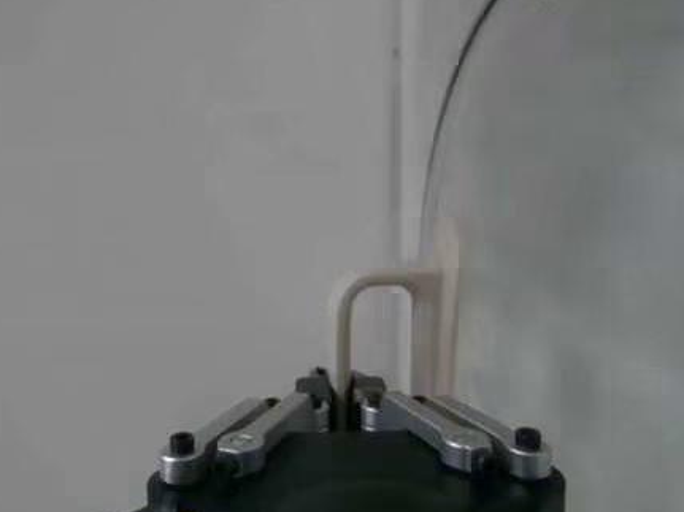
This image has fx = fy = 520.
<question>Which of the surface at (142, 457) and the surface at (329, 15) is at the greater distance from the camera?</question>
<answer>The surface at (142, 457).</answer>
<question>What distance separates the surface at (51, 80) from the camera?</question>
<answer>470 mm.</answer>
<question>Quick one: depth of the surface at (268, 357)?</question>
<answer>582 mm.</answer>
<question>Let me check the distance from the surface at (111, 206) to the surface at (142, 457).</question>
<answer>291 mm.</answer>
